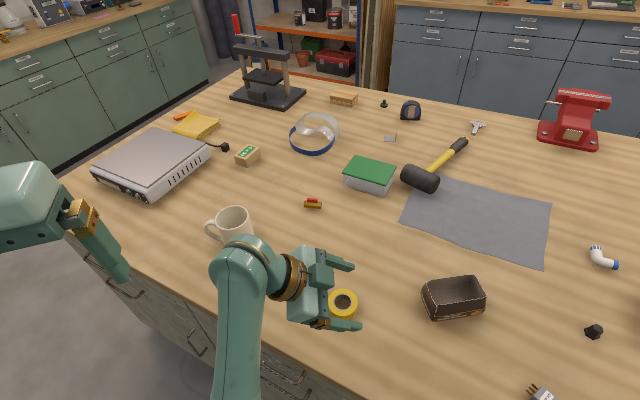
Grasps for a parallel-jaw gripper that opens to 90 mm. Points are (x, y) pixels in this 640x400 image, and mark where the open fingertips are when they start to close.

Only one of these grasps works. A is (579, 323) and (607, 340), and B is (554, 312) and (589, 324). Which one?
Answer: A

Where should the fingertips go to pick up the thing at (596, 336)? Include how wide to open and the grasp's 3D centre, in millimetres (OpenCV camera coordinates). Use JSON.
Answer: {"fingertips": [[574, 329], [611, 341]], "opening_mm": 59, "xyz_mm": [515, 255, 620]}

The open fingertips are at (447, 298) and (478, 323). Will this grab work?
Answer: Yes

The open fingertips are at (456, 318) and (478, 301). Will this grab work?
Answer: No

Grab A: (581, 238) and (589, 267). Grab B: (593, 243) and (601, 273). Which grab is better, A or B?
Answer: B

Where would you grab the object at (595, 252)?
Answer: [[583, 255], [622, 266]]

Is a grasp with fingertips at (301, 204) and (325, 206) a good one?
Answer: Yes

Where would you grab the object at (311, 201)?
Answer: [[298, 204], [327, 206]]

